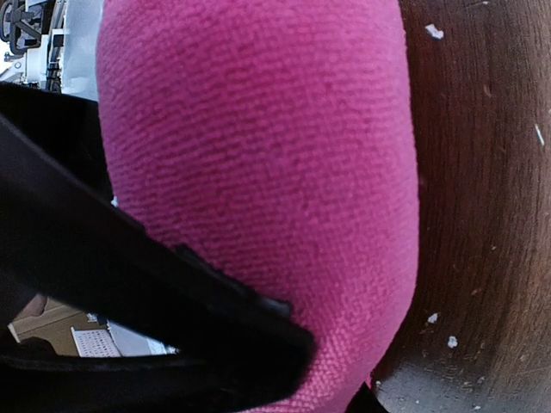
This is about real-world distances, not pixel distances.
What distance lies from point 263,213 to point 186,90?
24 mm

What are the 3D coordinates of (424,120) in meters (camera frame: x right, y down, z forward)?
(0.035, -0.020, 0.062)

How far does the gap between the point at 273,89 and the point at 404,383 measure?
0.318 ft

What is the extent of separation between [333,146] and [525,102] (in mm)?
46

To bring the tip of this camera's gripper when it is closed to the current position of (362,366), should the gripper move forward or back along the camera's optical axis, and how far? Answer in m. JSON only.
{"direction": "back", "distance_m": 0.038}

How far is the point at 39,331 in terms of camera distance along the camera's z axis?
1.568 meters

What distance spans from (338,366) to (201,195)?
0.138ft

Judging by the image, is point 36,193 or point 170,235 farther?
point 170,235

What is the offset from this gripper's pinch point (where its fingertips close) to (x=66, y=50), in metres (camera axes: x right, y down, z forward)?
(-0.413, -0.353, 0.312)

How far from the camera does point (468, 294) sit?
0.062 metres

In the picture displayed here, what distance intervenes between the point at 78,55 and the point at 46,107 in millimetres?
384

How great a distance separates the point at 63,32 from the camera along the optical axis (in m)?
0.437

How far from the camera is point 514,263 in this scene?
0.053 meters

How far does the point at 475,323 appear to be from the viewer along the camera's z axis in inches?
2.41

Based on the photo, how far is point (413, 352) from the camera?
0.076 m

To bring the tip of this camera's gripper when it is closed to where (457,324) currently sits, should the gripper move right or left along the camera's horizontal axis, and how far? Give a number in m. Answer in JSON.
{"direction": "right", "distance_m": 0.047}

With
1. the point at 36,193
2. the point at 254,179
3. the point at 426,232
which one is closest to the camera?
the point at 36,193

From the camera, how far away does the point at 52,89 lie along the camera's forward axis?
651mm

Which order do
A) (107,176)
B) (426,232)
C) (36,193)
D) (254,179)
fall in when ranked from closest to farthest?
1. (36,193)
2. (254,179)
3. (426,232)
4. (107,176)

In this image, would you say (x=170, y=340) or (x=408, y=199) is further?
(x=408, y=199)

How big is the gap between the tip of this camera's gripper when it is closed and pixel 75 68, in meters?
0.479

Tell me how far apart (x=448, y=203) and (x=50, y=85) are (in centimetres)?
99.5

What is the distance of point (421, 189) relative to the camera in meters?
0.067

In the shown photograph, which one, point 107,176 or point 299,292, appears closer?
point 299,292

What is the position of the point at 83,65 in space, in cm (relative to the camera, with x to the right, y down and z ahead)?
(-25.8, -18.2, 29.2)

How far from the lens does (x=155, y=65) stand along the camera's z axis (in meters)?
0.042

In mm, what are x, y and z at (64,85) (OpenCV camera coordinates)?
(-443, -245, 452)
